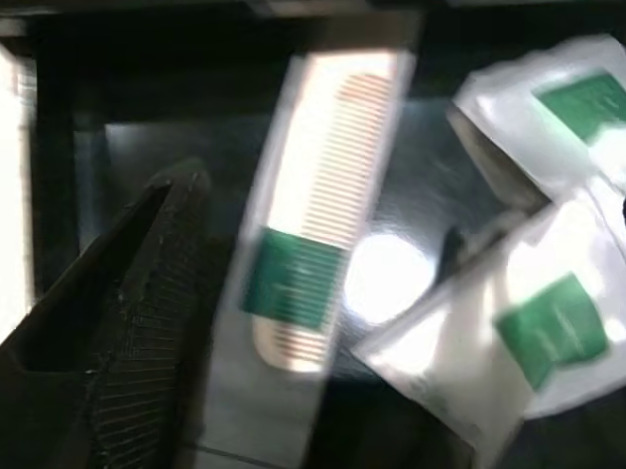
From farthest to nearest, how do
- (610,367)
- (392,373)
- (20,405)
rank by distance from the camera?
(392,373), (610,367), (20,405)

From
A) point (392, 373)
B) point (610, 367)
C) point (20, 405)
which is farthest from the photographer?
point (392, 373)

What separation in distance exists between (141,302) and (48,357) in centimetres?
1.3

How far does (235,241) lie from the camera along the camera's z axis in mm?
217

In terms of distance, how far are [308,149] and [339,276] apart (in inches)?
1.72

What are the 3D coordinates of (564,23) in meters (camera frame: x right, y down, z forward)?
(0.084, -0.071, 0.208)

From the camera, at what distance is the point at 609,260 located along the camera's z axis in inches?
6.89

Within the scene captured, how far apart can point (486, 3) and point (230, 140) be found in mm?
94

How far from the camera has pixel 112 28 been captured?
0.188 meters

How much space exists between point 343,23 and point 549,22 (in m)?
0.069

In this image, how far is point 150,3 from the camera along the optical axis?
0.589 feet

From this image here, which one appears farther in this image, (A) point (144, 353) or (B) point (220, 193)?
(B) point (220, 193)

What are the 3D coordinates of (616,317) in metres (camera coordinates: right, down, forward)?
(0.084, 0.023, 0.173)

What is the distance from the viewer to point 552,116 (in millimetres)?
192

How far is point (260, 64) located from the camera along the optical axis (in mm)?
223

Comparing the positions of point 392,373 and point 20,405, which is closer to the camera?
point 20,405

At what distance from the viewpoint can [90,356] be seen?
82mm

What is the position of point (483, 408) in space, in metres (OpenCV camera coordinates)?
(0.049, 0.049, 0.183)

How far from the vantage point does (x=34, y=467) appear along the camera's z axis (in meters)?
0.068

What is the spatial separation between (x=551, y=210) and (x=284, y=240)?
85 millimetres

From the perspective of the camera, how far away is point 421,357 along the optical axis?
0.636 ft

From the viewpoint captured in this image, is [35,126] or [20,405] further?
[35,126]

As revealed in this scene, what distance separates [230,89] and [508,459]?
0.154m
